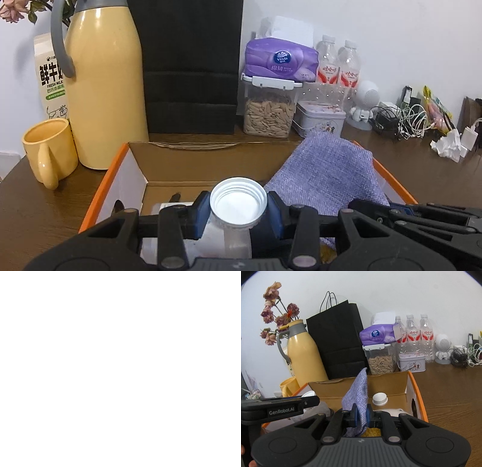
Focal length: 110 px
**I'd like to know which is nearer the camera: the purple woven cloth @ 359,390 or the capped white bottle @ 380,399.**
The purple woven cloth

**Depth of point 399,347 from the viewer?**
0.446 m

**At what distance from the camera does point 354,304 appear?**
0.409 m

